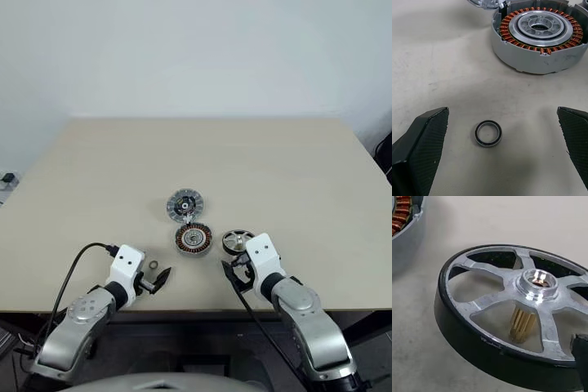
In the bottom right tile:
The distance from the camera to the spoked rotor at pixel (534, 313) comes out to 14.8 cm.
Taking depth into account, pixel (560, 248) and the spoked rotor at pixel (534, 313) are 6.6 cm apart.
As far as I can tell, pixel (404, 379) is 14.2 cm from the camera.
The segment joining pixel (449, 300) and pixel (454, 389) has a length of 3.9 cm.
Along the camera's viewing axis, pixel (454, 389) is 14.4 cm out.
